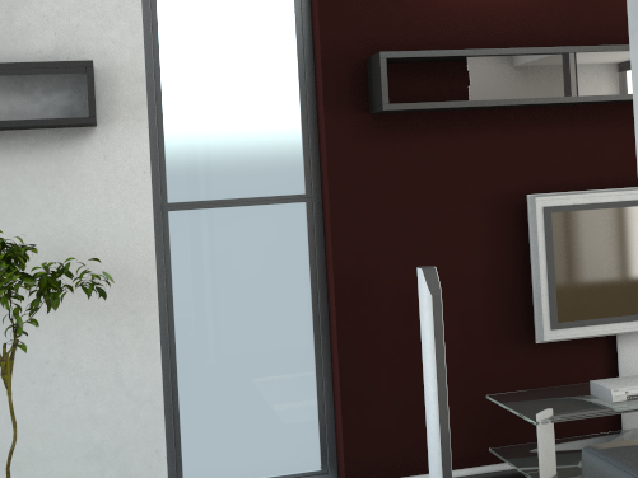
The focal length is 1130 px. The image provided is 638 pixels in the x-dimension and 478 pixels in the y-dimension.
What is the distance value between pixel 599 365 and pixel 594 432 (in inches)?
14.8

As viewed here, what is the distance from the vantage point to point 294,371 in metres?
6.23

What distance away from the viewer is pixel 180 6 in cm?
603

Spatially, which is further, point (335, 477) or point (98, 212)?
point (335, 477)

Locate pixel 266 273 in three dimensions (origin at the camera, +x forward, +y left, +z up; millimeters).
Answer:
(6179, 275, -184)

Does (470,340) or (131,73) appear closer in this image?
(131,73)

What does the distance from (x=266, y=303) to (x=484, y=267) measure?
119 cm

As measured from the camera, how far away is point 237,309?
6158 mm

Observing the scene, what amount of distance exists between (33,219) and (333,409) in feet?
6.13

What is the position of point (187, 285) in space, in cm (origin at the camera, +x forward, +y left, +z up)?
(611, 68, -24)

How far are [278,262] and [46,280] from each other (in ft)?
4.81

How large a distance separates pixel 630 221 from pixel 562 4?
1.28 m

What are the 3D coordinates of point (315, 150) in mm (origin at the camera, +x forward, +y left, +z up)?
(6180, 20, 483)

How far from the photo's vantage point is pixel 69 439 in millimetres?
5827

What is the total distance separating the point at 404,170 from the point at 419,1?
3.04 ft

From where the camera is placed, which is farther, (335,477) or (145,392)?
(335,477)

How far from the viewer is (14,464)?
5788 mm

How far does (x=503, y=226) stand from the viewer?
6.18 meters

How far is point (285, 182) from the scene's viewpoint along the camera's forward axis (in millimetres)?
6174

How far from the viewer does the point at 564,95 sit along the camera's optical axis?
5903 millimetres

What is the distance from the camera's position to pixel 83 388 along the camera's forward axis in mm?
5827
